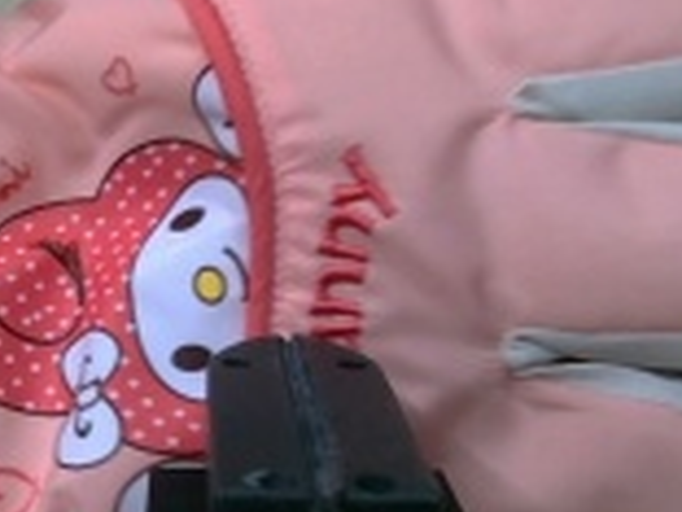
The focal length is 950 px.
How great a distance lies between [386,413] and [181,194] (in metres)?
0.054

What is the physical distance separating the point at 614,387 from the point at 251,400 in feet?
0.121

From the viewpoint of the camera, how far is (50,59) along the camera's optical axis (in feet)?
0.411

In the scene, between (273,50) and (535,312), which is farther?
(273,50)

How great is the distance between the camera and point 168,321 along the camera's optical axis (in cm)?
10.8

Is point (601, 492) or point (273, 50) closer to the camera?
point (601, 492)

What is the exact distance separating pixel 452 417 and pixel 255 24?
0.057m

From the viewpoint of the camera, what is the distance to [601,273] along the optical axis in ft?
0.322

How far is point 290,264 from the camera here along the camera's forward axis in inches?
3.91

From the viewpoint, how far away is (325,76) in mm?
122

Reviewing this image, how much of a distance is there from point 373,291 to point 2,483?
0.049 m

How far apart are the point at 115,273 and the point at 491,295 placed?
52 millimetres

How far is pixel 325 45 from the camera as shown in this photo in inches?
4.84

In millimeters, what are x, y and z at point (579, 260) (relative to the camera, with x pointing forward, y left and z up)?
(98, -23, -1)

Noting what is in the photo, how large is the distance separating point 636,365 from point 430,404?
0.021m

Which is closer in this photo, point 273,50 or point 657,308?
point 657,308

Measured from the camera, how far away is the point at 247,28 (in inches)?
4.86

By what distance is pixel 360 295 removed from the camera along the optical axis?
0.099 meters

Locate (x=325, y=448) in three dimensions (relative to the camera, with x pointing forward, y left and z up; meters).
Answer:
(0.079, 0.001, -0.016)

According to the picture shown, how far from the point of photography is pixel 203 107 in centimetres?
12.5

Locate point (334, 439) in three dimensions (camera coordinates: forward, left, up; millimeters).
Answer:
(80, 1, -16)
